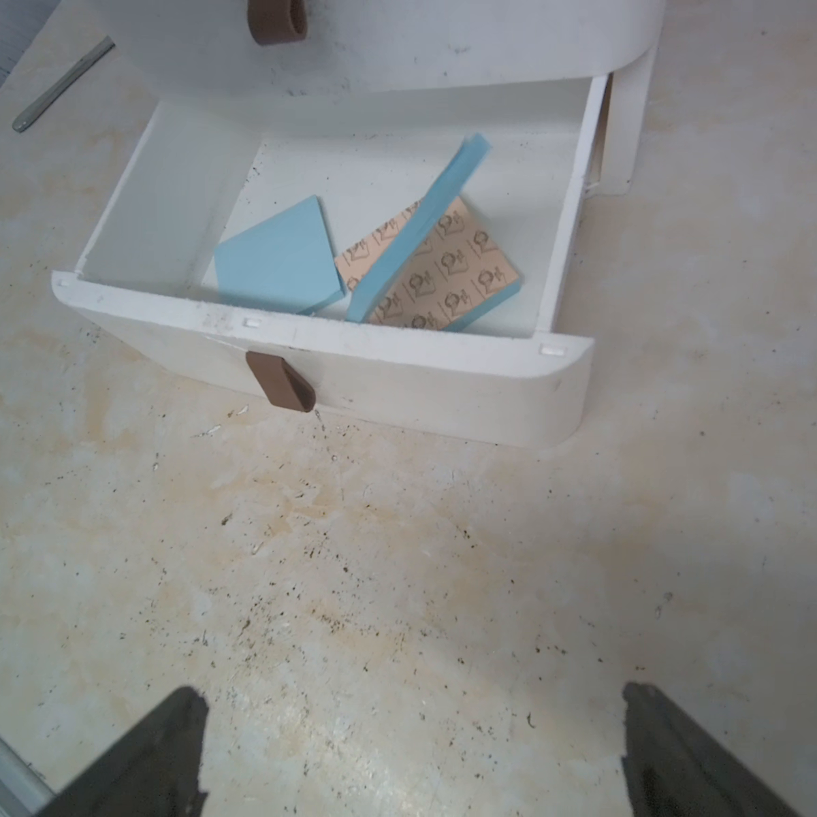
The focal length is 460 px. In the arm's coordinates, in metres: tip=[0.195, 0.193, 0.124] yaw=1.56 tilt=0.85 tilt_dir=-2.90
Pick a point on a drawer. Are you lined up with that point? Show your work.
Drawer: at (410, 383)
Going straight down, the gripper lands at: (492, 643)
Offset right in the picture ~ -0.021 m
Offset up in the picture ~ 0.093 m
Picture right, in the arm's axes = (cos(yaw), sin(yaw)) = (cos(1.56), sin(1.56)) = (0.011, 1.000)
Picture up, in the arm's axes = (-sin(yaw), cos(yaw)) = (-1.000, 0.011)
Move = offset right * picture right + offset up * picture up = -0.021 * (0.011, 1.000) + 0.093 * (-1.000, 0.011) = (-0.093, -0.020) m
Target = tip + move = (0.195, 0.193) + (-0.093, -0.020) = (0.102, 0.173) m
Length of the move = sqrt((-0.093)**2 + (-0.020)**2) = 0.095 m
Lined up (within 0.02 m)? 0.095 >= 0.02, so no
